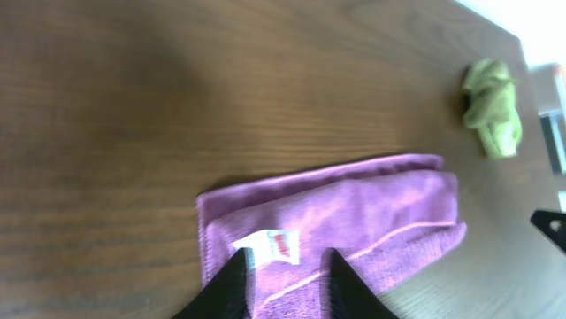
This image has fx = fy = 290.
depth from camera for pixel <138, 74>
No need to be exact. 18cm.
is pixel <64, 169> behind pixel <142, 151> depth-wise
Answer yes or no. No.
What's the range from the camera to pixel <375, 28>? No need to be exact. 35cm.
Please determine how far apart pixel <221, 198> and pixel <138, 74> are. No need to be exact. 10cm.
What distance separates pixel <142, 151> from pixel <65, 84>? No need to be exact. 5cm.
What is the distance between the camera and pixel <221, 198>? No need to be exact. 20cm.
